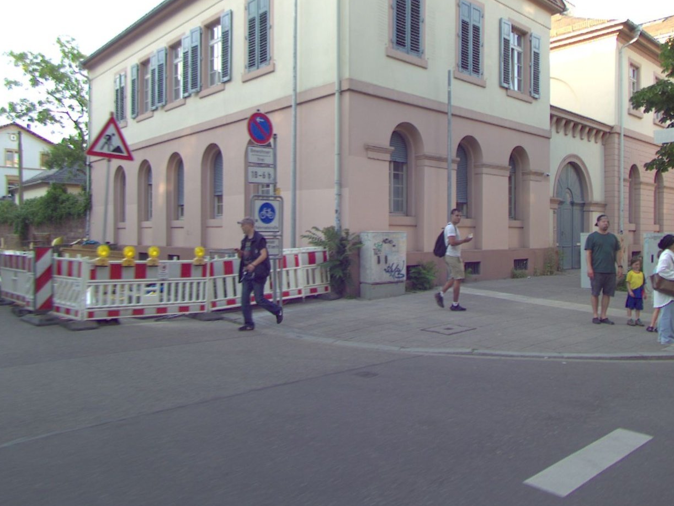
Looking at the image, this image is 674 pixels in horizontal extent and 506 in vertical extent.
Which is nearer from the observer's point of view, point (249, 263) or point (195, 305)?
point (249, 263)

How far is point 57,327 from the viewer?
870 centimetres

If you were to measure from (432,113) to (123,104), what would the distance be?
13.3 metres

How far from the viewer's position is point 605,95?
22.0 meters

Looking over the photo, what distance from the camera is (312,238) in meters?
12.5

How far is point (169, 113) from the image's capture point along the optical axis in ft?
59.9

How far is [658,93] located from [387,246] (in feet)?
25.1

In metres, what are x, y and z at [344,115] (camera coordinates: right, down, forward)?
(0.16, -2.91, 11.93)

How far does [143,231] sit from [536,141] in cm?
1422

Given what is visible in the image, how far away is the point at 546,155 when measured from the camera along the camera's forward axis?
17.8m

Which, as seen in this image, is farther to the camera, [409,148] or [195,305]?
[409,148]

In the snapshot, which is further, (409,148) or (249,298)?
(409,148)

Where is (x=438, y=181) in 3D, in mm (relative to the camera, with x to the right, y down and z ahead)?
(2590, -1768, 13992)

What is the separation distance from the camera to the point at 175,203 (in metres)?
18.7

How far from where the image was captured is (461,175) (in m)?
15.6

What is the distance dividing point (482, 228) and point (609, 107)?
10.6m

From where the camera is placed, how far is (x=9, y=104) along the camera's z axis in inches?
1238

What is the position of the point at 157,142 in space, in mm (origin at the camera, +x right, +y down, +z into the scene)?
(-6297, -3737, 18989)

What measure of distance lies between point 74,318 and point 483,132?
11.4 m

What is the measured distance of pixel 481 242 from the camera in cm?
1557

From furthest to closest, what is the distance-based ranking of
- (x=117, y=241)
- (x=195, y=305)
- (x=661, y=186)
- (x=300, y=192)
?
(x=661, y=186) > (x=117, y=241) > (x=300, y=192) > (x=195, y=305)

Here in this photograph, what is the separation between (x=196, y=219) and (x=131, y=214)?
17.2 ft

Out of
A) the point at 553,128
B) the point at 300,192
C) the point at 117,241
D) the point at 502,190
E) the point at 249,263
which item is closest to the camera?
the point at 249,263
